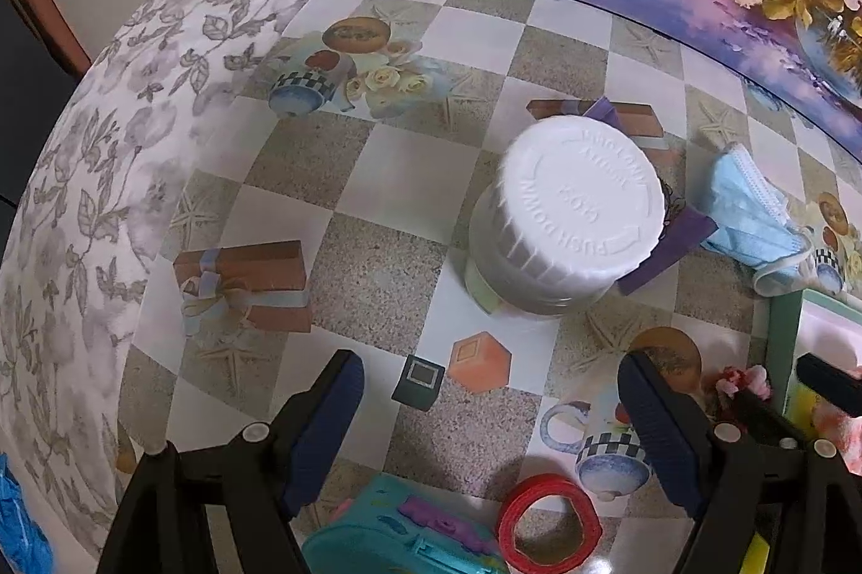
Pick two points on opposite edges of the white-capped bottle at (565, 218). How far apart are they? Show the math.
Physical size ~ 4.6 cm
Edges: (508, 146), (614, 281)
Size in pixels = sqrt((614 - 508)**2 + (281 - 146)**2) = 172 px
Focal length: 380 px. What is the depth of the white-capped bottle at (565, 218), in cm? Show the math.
Depth = focal length * physical size / size in pixels = 380 * 4.6 / 172 = 10.2 cm
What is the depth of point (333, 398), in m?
0.092
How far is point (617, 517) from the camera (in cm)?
16.4
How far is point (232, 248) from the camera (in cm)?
18.2
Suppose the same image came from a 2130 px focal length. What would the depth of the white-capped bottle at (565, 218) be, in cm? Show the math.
Depth = focal length * physical size / size in pixels = 2130 * 4.6 / 172 = 57.0 cm
